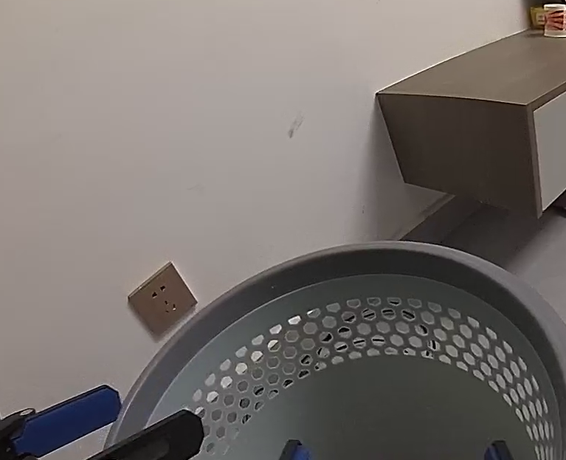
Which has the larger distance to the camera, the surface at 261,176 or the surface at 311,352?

surface at 261,176

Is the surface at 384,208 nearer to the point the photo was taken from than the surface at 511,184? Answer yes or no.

No.

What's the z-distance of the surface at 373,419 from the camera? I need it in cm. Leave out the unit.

33

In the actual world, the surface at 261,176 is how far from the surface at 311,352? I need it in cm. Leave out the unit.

47

